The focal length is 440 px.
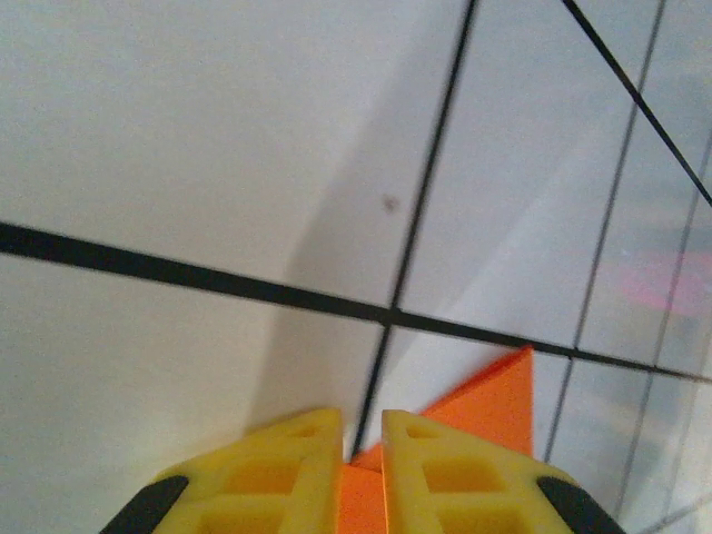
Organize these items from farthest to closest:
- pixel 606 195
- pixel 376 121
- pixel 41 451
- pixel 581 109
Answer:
pixel 606 195, pixel 581 109, pixel 376 121, pixel 41 451

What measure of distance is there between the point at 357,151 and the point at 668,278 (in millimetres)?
209

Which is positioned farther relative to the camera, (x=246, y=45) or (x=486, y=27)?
(x=486, y=27)

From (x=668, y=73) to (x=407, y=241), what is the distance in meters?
0.16

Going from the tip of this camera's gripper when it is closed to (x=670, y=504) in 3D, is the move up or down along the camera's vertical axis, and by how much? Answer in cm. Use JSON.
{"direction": "down", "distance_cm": 12.5}

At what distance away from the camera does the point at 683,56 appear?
0.615 feet

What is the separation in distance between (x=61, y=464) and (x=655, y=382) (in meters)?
0.27

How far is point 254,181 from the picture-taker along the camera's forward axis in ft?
0.25

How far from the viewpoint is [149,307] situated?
6.7 centimetres

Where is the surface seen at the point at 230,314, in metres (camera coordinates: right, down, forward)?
(-0.021, 0.008, 0.076)

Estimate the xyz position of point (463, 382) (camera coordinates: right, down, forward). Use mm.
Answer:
(30, 31, 122)

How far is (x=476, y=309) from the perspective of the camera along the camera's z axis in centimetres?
12.1

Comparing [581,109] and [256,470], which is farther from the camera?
[581,109]

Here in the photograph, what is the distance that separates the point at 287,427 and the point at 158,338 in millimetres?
28

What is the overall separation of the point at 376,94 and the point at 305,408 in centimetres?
6.5

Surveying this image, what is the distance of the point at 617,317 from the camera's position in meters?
0.19

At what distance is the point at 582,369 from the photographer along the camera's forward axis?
172 millimetres

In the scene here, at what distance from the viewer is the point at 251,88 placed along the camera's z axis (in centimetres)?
7.2

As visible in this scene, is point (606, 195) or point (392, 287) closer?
point (392, 287)

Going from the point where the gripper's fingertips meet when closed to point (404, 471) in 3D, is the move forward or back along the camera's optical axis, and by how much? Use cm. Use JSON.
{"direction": "back", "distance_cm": 2.8}

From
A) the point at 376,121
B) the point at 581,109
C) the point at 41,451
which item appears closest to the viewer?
the point at 41,451

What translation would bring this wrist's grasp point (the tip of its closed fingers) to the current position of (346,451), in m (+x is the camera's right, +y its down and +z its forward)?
(-0.003, 0.007, 0.005)

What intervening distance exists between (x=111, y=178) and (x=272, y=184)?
0.083 feet

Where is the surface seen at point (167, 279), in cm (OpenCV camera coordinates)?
(-2.9, 0.2, 6.9)

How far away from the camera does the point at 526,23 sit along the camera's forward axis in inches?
4.57

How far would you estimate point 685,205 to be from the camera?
0.723 feet

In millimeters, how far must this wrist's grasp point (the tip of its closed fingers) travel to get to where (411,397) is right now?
20
